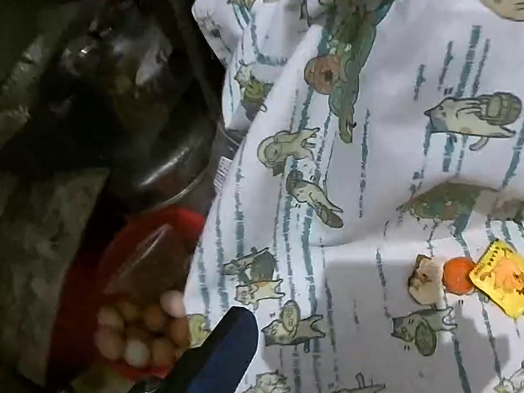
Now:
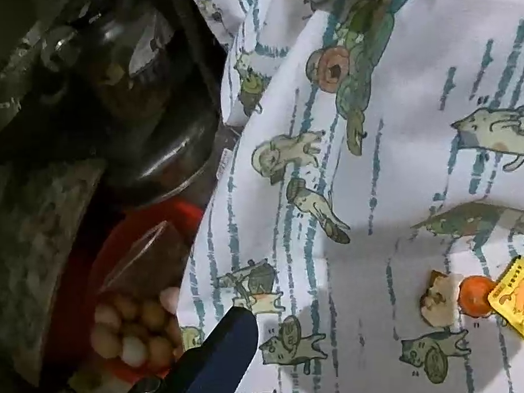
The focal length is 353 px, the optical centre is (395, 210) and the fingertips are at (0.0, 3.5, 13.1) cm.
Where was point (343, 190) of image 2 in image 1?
[336, 176]
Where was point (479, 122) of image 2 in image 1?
[447, 110]
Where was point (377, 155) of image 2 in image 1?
[365, 141]
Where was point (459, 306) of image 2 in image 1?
[444, 285]
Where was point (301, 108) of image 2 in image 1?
[300, 107]
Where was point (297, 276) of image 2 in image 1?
[295, 264]
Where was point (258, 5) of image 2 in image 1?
[255, 22]
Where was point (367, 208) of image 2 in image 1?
[358, 190]
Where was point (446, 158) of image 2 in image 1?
[421, 141]
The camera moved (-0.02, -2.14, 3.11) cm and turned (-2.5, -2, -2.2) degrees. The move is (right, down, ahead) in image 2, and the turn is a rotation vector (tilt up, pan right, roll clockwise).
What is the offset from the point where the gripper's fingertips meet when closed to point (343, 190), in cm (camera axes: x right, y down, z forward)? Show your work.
In image 1: (336, 176)
Lens distortion: small
With the camera's turn undone = (336, 176) rotated by (2.5, 2, 2.2) degrees = (350, 159)
Disparity in y = 159 - 190 = -31 px
Pixels from centre = 159 - 210 = -51 px
Depth = (focal length × move down - pixels from centre × move ahead) / disparity = (353 × (-2.14) - (-51) × 3.11) / (-31) = (-755.42 - (-158.61)) / (-31) = -596.81 / (-31) = 19.3 cm
Right of the camera = (x - centre x) × depth / focal length = (343 - 395) × 19.3 / 353 = -2.8 cm
Down from the camera = (y - centre y) × depth / focal length = (190 - 210) × 19.3 / 353 = -1.1 cm
From the fingertips = (right, down, depth) - fingertips = (-2.8, -1.1, 19.3) - (0.0, 3.5, 13.1) = (-2.8, -4.6, 6.2) cm
Is that point where the fingertips would close? no
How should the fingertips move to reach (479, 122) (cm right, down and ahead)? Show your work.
In image 1: (447, 110)
Lens distortion: small
With the camera's turn undone = (447, 110) rotated by (2.5, 2, 2.2) degrees = (465, 95)
Disparity in y = 95 - 122 = -27 px
Pixels from centre = 95 - 210 = -115 px
Depth = (focal length × move down - pixels from centre × move ahead) / disparity = (353 × (-2.14) - (-115) × 3.11) / (-27) = (-755.42 - (-357.65)) / (-27) = -397.77 / (-27) = 14.7 cm
Right of the camera ≈ 3.6 cm
Down from the camera ≈ -3.8 cm
From the fingertips = (right, down, depth) - fingertips = (3.6, -3.8, 14.7) - (0.0, 3.5, 13.1) = (3.6, -7.3, 1.6) cm
Is that point where the fingertips would close? no
